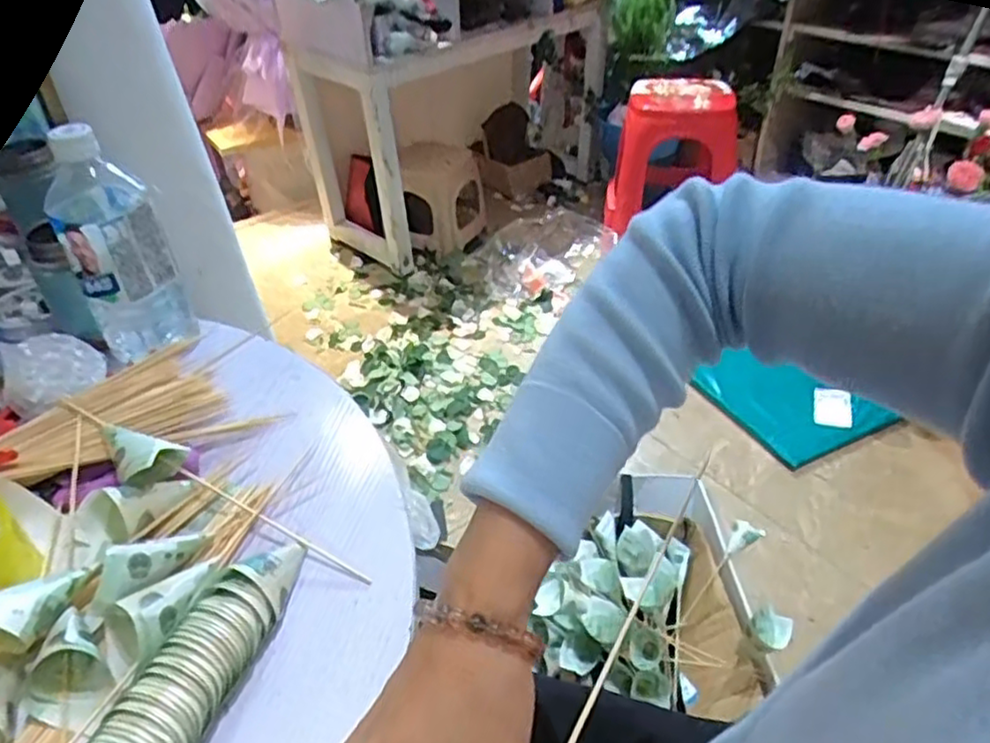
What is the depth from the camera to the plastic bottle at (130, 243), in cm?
57.5
